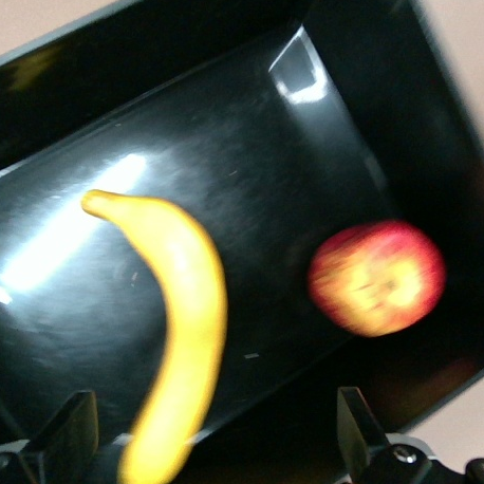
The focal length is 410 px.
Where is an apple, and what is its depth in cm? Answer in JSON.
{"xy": [376, 275], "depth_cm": 23.2}
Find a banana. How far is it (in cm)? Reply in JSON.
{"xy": [172, 243], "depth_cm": 24.4}
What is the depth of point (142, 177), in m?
0.27
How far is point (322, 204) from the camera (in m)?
0.29
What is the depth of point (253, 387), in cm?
29.0
